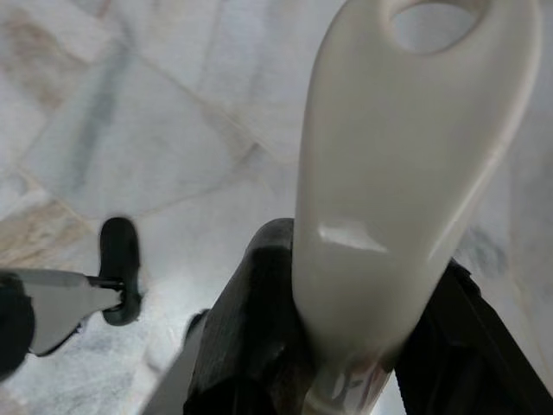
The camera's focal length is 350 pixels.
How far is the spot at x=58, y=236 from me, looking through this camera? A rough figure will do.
64 centimetres
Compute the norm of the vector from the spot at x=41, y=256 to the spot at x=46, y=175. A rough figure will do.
15 centimetres
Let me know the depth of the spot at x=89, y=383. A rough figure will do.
63 centimetres
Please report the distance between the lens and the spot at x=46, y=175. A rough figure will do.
65 centimetres
